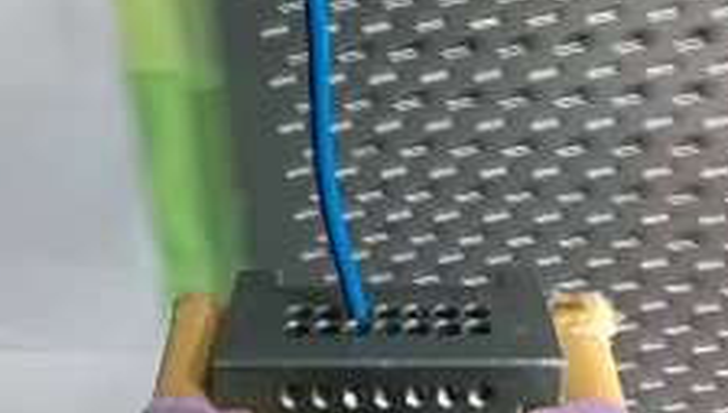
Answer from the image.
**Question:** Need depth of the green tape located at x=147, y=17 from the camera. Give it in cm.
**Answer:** roughly 37.6 centimeters

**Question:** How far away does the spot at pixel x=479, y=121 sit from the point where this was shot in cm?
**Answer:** roughly 36.1 centimeters

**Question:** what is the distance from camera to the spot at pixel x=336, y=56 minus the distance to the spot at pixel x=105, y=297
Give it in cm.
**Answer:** roughly -9.8 centimeters

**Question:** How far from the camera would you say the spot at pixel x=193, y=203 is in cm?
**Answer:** roughly 41.5 centimeters

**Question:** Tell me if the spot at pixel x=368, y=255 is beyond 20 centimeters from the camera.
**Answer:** yes

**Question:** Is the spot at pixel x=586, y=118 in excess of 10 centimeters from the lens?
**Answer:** yes

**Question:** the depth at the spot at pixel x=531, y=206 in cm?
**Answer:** roughly 37.3 centimeters

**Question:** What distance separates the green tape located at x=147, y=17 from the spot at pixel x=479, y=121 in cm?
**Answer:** roughly 13.3 centimeters

